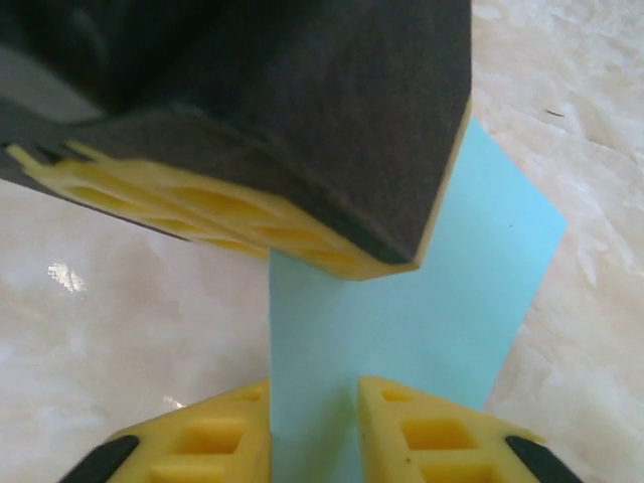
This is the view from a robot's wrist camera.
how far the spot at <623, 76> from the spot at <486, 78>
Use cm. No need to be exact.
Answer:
approx. 12 cm
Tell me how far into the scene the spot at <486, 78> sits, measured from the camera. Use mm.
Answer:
approx. 220 mm
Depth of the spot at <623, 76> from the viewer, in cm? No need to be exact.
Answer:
approx. 26 cm
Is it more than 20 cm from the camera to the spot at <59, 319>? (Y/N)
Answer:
N
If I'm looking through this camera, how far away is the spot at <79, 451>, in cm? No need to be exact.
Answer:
approx. 10 cm
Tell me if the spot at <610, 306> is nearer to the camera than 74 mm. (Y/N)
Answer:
N
